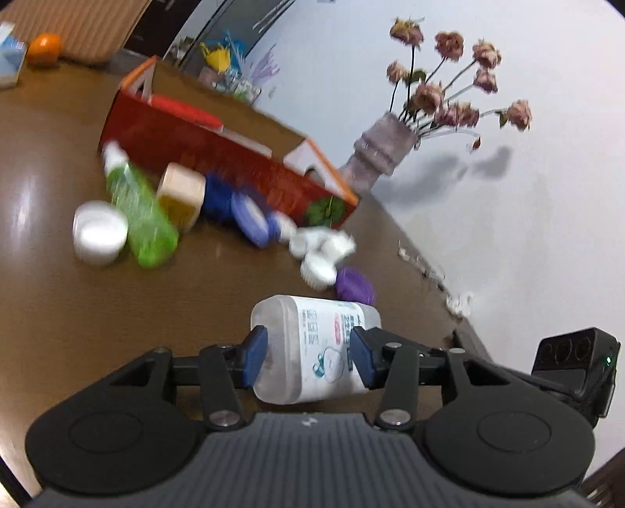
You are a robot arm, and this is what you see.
**Question:** depth from camera for pixel (234, 374)
Give it in centimeters. Tell me briefly.
**Answer:** Maybe 9.2 centimeters.

**Question:** Guess how far pixel (468, 362) is from the lens. Give it in centimeters. Tell me briefly.
**Answer:** 8.3 centimeters, roughly.

**Question:** For this image, determine the depth of pixel (478, 375). Give it in centimeters. Tell me briefly.
**Answer:** Looks like 7.8 centimeters.

**Question:** i need the depth for pixel (259, 255)
Give it in centimeters. Tell me briefly.
**Answer:** Looks like 28.6 centimeters.

**Question:** Is pixel (342, 281) nearer to the point the photo was taken from than pixel (267, 270)?
**Answer:** no

